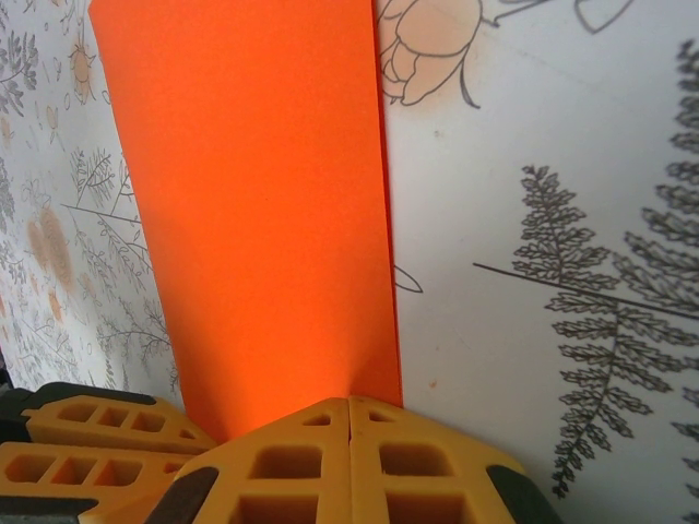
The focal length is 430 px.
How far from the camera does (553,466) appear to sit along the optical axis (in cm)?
6.5

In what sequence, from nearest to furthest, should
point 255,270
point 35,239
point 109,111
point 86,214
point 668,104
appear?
point 668,104
point 255,270
point 109,111
point 86,214
point 35,239

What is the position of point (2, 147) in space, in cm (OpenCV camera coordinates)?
(-19.7, -6.4, 24.1)

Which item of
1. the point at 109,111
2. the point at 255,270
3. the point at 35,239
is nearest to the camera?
the point at 255,270

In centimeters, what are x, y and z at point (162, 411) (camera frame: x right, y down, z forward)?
(-6.8, 5.4, 15.4)

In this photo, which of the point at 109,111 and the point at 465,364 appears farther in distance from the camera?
the point at 109,111

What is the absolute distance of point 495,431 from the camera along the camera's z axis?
2.75 inches

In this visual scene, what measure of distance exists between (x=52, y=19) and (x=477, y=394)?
177 mm

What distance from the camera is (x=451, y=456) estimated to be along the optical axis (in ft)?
0.221

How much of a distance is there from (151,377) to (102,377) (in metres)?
0.076

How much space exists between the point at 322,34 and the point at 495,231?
0.043 m

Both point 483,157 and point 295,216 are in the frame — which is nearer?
point 483,157

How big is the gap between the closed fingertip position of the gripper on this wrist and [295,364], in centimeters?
1.9

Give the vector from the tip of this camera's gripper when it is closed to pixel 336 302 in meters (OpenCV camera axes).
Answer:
(-0.003, -0.026, -0.007)

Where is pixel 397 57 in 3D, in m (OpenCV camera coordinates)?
(0.007, -0.030, 0.064)

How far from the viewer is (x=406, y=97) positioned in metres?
0.065

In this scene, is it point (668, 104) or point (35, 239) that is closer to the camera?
point (668, 104)

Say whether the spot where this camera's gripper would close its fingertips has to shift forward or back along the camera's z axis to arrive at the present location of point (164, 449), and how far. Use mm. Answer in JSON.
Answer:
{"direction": "forward", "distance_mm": 45}

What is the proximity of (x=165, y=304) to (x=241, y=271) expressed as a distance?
0.053m

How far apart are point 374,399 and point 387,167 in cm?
4.7

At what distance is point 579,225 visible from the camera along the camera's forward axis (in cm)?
5.3

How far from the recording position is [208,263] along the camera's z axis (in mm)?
117

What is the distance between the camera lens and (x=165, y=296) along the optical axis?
5.62 inches

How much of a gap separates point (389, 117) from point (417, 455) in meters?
0.056

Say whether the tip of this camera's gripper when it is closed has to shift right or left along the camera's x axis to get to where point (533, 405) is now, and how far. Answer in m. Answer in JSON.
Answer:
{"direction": "right", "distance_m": 0.027}

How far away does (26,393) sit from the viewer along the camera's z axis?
147mm

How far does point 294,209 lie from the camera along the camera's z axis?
0.087m
